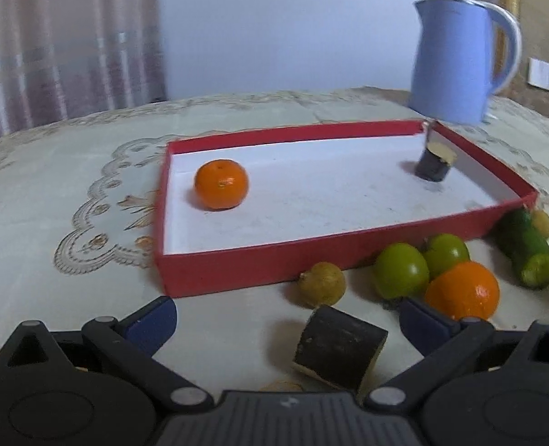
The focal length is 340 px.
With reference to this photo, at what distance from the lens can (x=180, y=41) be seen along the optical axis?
44.84 inches

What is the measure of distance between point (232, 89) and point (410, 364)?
4.031ft

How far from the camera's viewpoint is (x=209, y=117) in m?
0.509

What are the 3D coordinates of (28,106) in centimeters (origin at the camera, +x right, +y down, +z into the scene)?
(-71.6, -32.9, 74.8)

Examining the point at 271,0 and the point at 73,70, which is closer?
the point at 73,70

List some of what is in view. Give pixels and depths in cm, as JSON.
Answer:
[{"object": "small yellow fruit", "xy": [322, 291], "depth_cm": 17.9}, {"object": "blue kettle", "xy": [458, 60], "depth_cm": 46.3}, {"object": "red tray", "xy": [253, 265], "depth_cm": 19.0}]

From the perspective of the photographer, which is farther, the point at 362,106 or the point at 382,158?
the point at 362,106

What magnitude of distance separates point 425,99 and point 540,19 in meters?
0.701

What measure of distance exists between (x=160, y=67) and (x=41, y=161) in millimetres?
976

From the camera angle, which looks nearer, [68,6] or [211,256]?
[211,256]

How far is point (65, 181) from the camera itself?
0.341m

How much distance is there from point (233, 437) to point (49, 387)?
4.2cm

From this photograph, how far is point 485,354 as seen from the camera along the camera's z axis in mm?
78

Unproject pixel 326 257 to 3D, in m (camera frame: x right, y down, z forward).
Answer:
(0.031, 0.020, 0.198)

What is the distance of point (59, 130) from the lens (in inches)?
20.37

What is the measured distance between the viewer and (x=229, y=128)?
0.463 m

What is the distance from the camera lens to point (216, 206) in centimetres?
26.5

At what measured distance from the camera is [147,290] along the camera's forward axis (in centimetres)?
20.2
